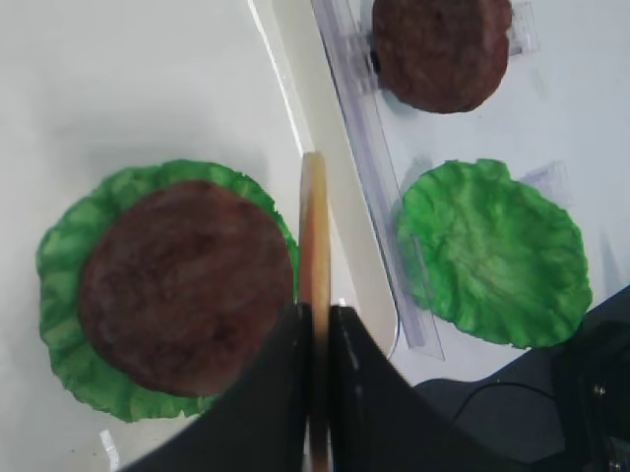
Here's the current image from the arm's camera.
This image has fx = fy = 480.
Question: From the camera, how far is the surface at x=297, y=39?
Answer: 262mm

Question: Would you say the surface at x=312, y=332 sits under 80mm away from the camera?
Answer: No

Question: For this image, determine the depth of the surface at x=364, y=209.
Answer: 272mm

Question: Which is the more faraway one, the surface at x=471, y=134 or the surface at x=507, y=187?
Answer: The surface at x=471, y=134

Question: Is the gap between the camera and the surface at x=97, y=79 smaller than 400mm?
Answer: Yes

